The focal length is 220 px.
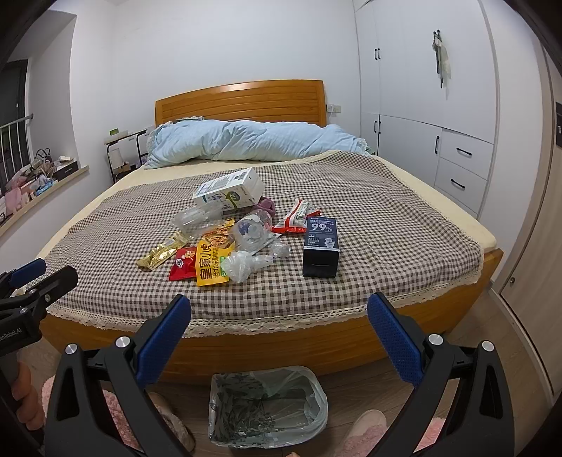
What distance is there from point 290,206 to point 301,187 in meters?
0.15

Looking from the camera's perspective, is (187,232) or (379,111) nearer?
(187,232)

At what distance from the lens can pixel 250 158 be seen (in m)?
1.13

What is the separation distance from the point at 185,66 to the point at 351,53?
1780mm

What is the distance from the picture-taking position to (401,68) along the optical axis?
1125 millimetres

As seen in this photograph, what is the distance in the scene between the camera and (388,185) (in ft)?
2.46

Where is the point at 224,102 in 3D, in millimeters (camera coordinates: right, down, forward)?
(-550, -1297, 1814)

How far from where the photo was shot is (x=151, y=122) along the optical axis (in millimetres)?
1837

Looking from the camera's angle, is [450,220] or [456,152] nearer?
[450,220]

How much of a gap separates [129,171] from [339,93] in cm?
235.1

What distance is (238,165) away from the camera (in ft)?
3.62

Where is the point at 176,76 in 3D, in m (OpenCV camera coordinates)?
(-1.084, -1.649, 1.637)

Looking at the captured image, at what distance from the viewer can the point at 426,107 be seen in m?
1.04

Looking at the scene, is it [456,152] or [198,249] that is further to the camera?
[456,152]

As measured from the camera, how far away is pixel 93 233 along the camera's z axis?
1.823ft

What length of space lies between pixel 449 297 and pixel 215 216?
674mm

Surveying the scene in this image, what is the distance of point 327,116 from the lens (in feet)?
6.65

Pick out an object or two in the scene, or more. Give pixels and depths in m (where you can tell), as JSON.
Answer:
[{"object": "gold wrapper", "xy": [162, 253], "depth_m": 0.441}, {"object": "yellow packet", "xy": [211, 264], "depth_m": 0.368}, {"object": "white carton", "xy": [228, 192], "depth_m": 0.522}, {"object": "lined bin", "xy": [265, 408], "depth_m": 0.471}, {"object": "dark box", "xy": [321, 246], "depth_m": 0.354}, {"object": "clear bottle", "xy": [251, 230]}]
